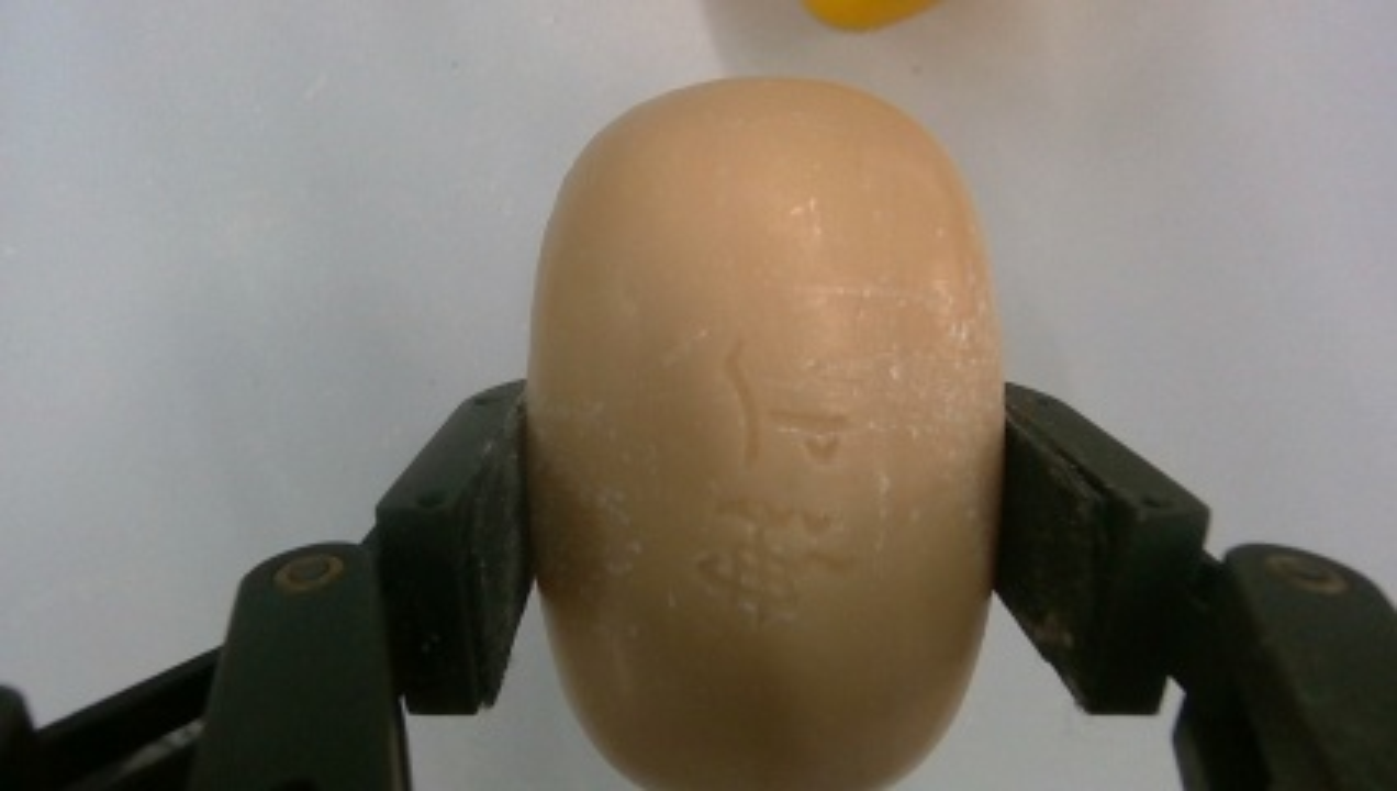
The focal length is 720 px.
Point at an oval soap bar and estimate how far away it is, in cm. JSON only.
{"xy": [762, 397], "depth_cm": 6.6}
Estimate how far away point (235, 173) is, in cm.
15.2
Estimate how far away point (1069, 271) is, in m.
0.16
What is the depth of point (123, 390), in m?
0.15
